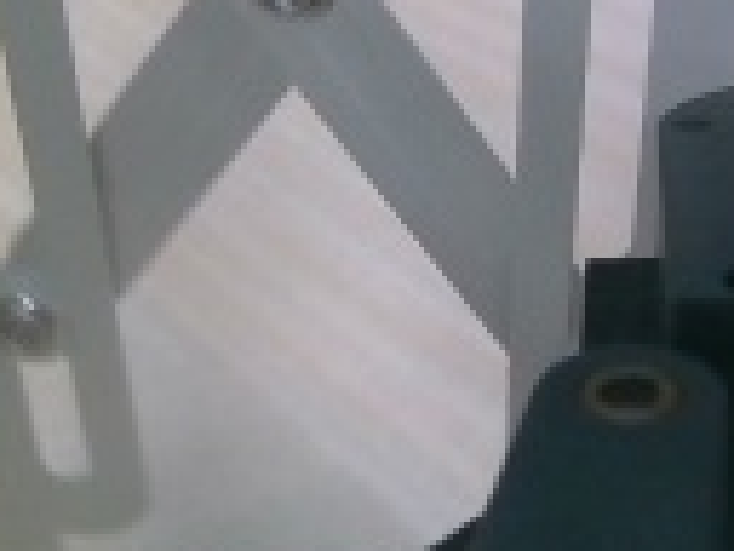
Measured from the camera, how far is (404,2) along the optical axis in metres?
0.284

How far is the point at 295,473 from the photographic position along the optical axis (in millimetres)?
214

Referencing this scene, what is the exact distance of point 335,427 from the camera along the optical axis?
0.219 metres

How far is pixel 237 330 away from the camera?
231mm

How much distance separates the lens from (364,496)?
211mm

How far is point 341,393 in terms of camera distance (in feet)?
0.730

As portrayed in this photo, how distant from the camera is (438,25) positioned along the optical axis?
279 millimetres

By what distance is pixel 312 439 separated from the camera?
21.7 cm
